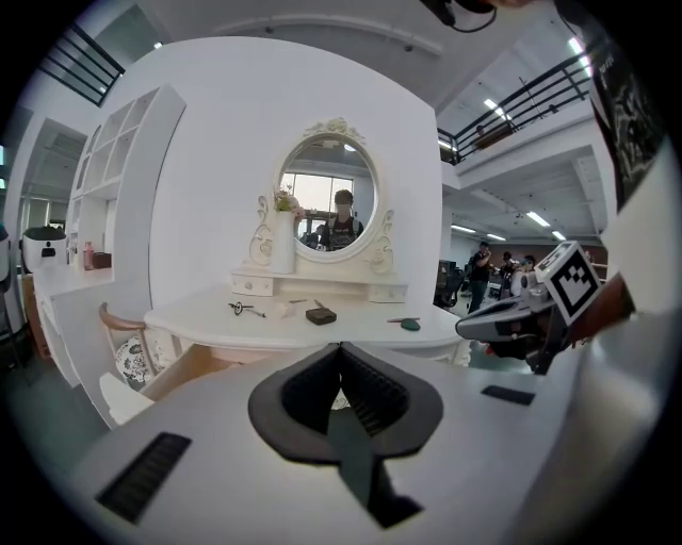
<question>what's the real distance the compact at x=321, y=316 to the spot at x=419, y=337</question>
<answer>25.3 cm.</answer>
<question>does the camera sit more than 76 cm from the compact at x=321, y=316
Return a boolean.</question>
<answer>False</answer>
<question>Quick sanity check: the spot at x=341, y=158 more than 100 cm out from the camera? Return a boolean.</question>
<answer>False</answer>
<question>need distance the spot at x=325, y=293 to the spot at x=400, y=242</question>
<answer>42.8 cm.</answer>
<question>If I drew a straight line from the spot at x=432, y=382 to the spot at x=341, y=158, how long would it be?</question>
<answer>84.9 cm.</answer>
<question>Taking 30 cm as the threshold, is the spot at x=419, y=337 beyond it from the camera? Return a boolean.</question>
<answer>True</answer>
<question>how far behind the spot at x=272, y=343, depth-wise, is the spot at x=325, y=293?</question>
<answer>40.0 cm.</answer>
